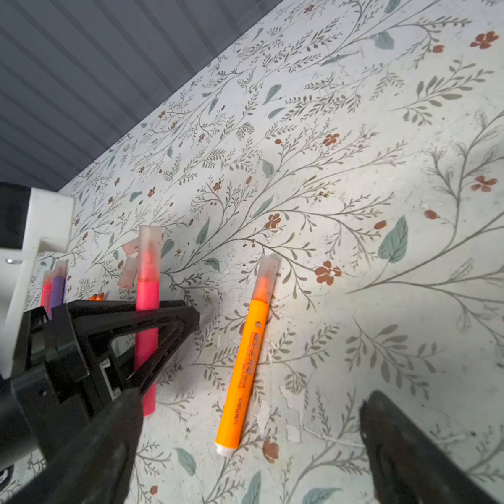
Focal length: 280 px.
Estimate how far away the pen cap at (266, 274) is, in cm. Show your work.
Physical size ≈ 3.8 cm
Opposite edges: (261, 300), (271, 255)
Apparent size = sqrt((271 - 261)^2 + (300 - 255)^2) = 46 px
Distance from the camera = focal length * physical size / apparent size = 280 * 3.8 / 46 = 23.1 cm
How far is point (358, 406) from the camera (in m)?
0.163
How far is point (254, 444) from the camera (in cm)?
18.7
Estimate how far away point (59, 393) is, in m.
0.143
